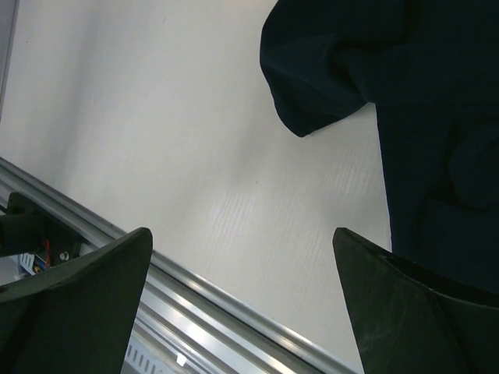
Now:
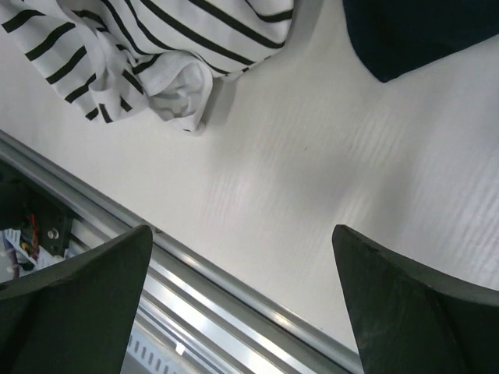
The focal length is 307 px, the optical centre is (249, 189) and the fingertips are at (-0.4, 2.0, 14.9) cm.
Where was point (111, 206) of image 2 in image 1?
[114, 232]
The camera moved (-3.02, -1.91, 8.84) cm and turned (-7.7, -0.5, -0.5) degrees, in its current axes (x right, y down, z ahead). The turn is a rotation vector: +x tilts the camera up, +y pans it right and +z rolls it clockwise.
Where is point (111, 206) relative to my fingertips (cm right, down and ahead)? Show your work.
Match in image 1: (114, 232)
Lens distortion: small
With the camera's turn undone = (114, 232) rotated by (7.7, 0.5, 0.5) degrees = (118, 189)
Disparity in y = 189 − 206 = -17 px
Pixels from centre = 189 − 189 = 0 px
Depth = (focal length × move down − pixels from centre × move ahead) ÷ disparity = (307 × (-1.91) − 0 × 8.84) ÷ (-17) = (-586.37 − 0) ÷ (-17) = -586.37 ÷ (-17) = 34.5 cm
Right of the camera ≈ -15.7 cm
Down from the camera ≈ 1.9 cm
From the fingertips = (right, down, depth) − fingertips = (-15.7, 1.9, 34.5) − (-0.4, 2.0, 14.9) = (-15.3, -0.1, 19.6) cm
Between the fingers? no
